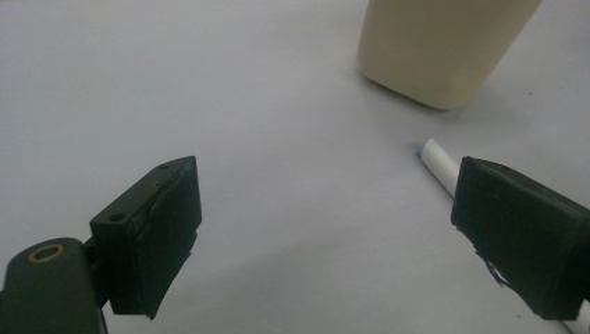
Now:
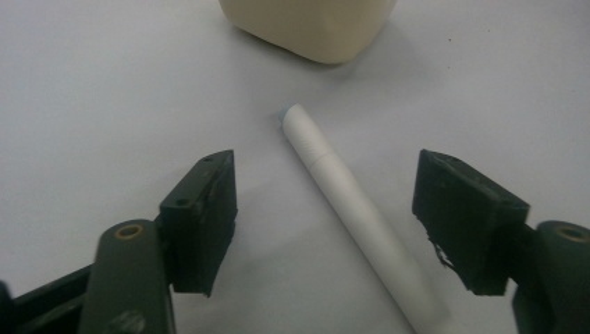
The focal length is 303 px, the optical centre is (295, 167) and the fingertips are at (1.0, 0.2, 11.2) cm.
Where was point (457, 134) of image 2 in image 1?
[549, 166]
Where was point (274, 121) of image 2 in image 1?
[410, 150]
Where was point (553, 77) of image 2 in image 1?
out of view
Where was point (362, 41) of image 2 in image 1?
[473, 94]
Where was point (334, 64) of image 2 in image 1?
[445, 110]
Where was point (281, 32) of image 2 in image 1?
[410, 85]
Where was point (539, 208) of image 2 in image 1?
out of view
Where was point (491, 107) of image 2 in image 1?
[574, 147]
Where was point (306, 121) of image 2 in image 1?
[440, 151]
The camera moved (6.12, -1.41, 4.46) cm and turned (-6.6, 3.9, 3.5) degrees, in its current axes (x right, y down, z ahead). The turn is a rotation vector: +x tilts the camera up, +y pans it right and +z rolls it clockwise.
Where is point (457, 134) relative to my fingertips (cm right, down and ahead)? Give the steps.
Same point in image 1: (549, 166)
Lens distortion: small
With the camera's turn undone = (549, 166) rotated by (6.6, -3.9, -3.5) degrees = (516, 118)
Disparity in x = 516 - 457 = 59 px
Pixels from centre = 516 - 295 = 221 px
Depth = (focal length * move right - pixels from centre * move ahead) / disparity = (303 * 6.12 - 221 * 4.46) / 59 = (1854.36 - 985.66) / 59 = 868.7 / 59 = 14.7 cm
Right of the camera = (x - centre x) * depth / focal length = (457 - 295) * 14.7 / 303 = 7.9 cm
Down from the camera = (y - centre y) * depth / focal length = (134 - 167) * 14.7 / 303 = -1.6 cm
Offset = (right, down, depth) - fingertips = (7.9, -1.6, 14.7) - (1.0, 0.2, 11.2) = (6.9, -1.8, 3.5) cm
Is that point where the fingertips would close? no
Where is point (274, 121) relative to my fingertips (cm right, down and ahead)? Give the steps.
Same point in image 1: (410, 150)
Lens distortion: small
With the camera's turn undone = (410, 150) rotated by (6.6, -3.9, -3.5) degrees = (386, 109)
Disparity in x = 386 - 274 = 112 px
Pixels from centre = 386 - 295 = 91 px
Depth = (focal length * move right - pixels from centre * move ahead) / disparity = (303 * 6.12 - 91 * 4.46) / 112 = (1854.36 - 405.86) / 112 = 1448.5 / 112 = 12.9 cm
Right of the camera = (x - centre x) * depth / focal length = (274 - 295) * 12.9 / 303 = -0.9 cm
Down from the camera = (y - centre y) * depth / focal length = (121 - 167) * 12.9 / 303 = -2.0 cm
Offset = (right, down, depth) - fingertips = (-0.9, -2.0, 12.9) - (1.0, 0.2, 11.2) = (-1.9, -2.2, 1.7) cm
Is that point where the fingertips would close? no
